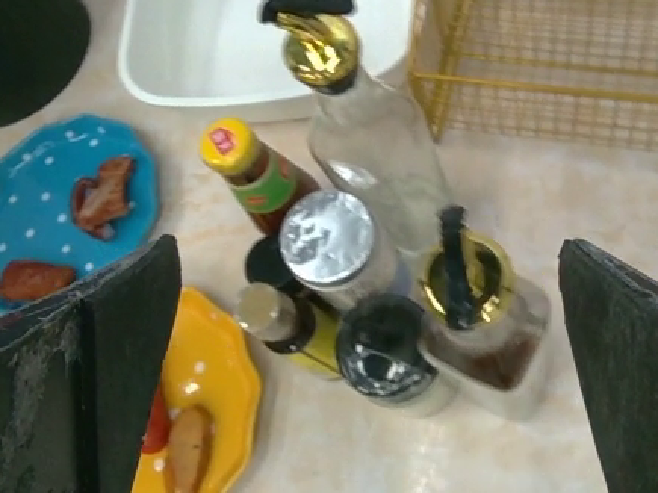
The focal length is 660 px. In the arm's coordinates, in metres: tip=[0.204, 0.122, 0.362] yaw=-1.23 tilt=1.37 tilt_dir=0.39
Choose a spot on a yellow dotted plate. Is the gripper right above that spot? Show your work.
Yellow dotted plate: pixel (207, 369)
Going straight down, the gripper lands at: (490, 426)
Error right in the picture ≈ -0.214 m
Error up in the picture ≈ 0.044 m
Picture right, in the arm's axes = (cos(yaw), sin(yaw)) = (cos(-1.23), sin(-1.23)) = (0.334, -0.942)
Picture up, in the arm's axes = (-sin(yaw), cos(yaw)) = (0.942, 0.334)
Move = error right × picture right + error up × picture up = -0.214 × (0.334, -0.942) + 0.044 × (0.942, 0.334) = (-0.030, 0.216) m
Target = tip + move = (0.204, 0.122) + (-0.030, 0.216) = (0.174, 0.338) m
Distance to move = √((-0.030)² + 0.216²) = 0.218 m
Lined up (within 0.02 m)? 0.218 ≥ 0.02, so no
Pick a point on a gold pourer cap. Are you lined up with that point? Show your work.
Gold pourer cap: pixel (324, 44)
Going straight down, the gripper lands at: (490, 426)
Error right in the picture ≈ -0.043 m
Error up in the picture ≈ 0.130 m
Picture right, in the arm's axes = (cos(yaw), sin(yaw)) = (cos(-1.23), sin(-1.23)) = (0.334, -0.942)
Picture up, in the arm's axes = (-sin(yaw), cos(yaw)) = (0.942, 0.334)
Move = error right × picture right + error up × picture up = -0.043 × (0.334, -0.942) + 0.130 × (0.942, 0.334) = (0.108, 0.084) m
Target = tip + move = (0.204, 0.122) + (0.108, 0.084) = (0.312, 0.206) m
Distance to move = √(0.108² + 0.084²) = 0.137 m
Lined up (within 0.02 m)? 0.137 ≥ 0.02, so no
